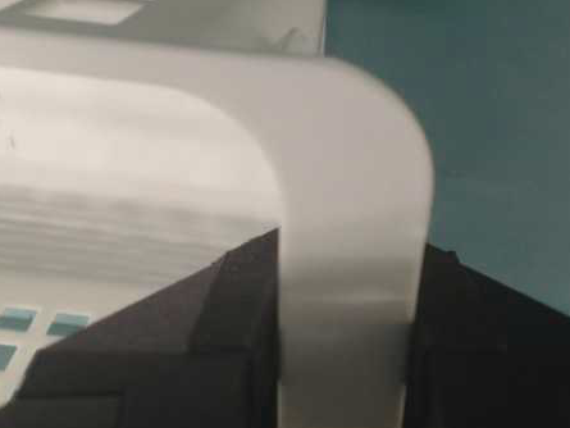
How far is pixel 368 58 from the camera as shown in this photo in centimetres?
20.9

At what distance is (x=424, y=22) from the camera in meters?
0.203

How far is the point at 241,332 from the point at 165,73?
0.108 ft

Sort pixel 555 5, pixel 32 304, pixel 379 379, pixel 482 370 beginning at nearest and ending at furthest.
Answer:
pixel 482 370, pixel 379 379, pixel 555 5, pixel 32 304

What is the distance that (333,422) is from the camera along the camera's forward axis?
0.415ft

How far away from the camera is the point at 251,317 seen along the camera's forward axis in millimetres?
107

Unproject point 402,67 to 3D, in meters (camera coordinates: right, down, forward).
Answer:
(0.030, -0.037, 0.209)

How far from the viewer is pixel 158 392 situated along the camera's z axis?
0.290 ft

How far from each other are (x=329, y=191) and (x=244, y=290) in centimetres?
2.0

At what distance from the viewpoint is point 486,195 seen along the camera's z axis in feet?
0.732

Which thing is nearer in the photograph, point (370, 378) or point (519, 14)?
point (370, 378)

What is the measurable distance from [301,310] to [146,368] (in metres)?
0.030

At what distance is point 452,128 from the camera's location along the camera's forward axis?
21.5cm

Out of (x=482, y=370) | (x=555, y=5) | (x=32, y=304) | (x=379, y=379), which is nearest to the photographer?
(x=482, y=370)

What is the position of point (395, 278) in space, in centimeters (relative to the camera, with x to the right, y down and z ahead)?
(1.5, 0.9, 11.3)

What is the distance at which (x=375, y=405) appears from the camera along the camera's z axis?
12.4cm

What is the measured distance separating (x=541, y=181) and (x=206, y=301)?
13.3 centimetres

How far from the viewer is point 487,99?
0.210m

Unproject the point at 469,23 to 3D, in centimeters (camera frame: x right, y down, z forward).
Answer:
(4.5, -4.6, 20.2)

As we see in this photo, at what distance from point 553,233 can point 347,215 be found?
13.4 centimetres

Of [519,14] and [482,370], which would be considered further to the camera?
[519,14]

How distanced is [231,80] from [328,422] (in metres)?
0.056

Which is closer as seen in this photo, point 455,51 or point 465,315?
point 465,315
